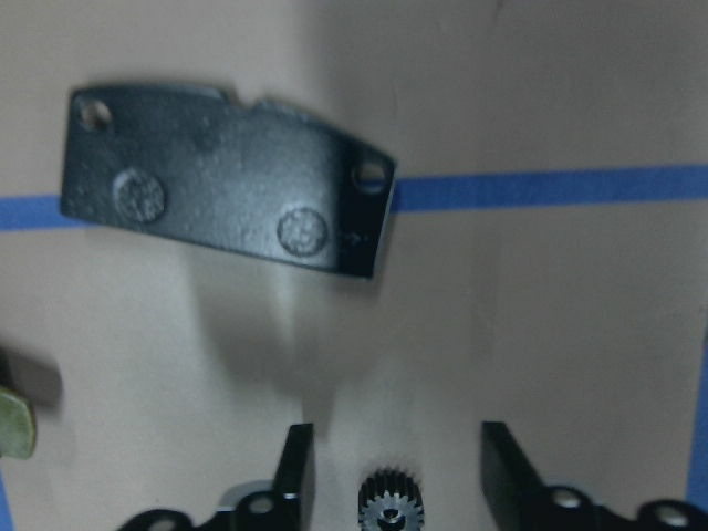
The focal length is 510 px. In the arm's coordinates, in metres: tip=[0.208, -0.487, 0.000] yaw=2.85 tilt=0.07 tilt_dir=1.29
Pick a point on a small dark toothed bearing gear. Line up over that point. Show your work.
Small dark toothed bearing gear: pixel (389, 497)
Going straight down, the gripper lands at: (394, 436)
Offset right in the image ≈ -0.001 m
Offset up in the image ≈ -0.017 m
Image right, in the arm's axes = (cos(yaw), sin(yaw)) = (cos(2.85), sin(2.85)) = (-0.958, 0.287)
Image up, in the arm's axes = (-sin(yaw), cos(yaw)) = (-0.287, -0.958)
Move = offset right · image right + offset up · image up = -0.001 · (-0.958, 0.287) + (-0.017) · (-0.287, -0.958) = (0.006, 0.016) m
Goal = tip + move = (0.208, -0.487) + (0.006, 0.016) = (0.214, -0.471) m
Length of the move = √(0.006² + 0.016²) = 0.017 m
Lined up before moving (within 0.02 m)? 0.017 < 0.02, so yes
